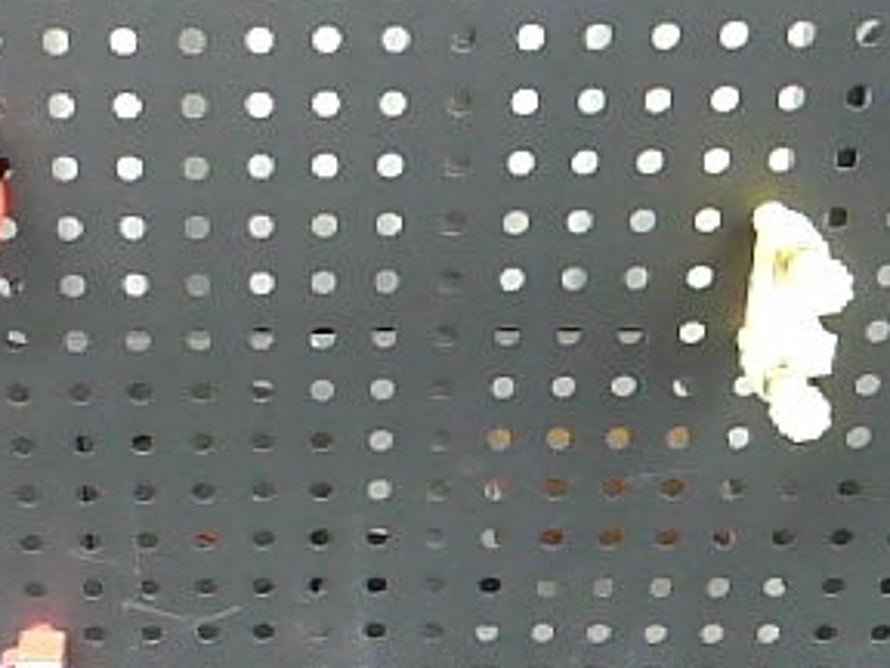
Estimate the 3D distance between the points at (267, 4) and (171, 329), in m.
0.087
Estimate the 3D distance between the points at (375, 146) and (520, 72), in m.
0.038
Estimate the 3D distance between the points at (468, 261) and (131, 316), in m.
0.086
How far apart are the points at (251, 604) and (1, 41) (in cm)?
17.2
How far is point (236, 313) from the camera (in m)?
0.387
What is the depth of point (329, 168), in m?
0.370
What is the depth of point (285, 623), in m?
0.430
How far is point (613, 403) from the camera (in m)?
0.398
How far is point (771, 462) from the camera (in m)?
0.409
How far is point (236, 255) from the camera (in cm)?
38.0
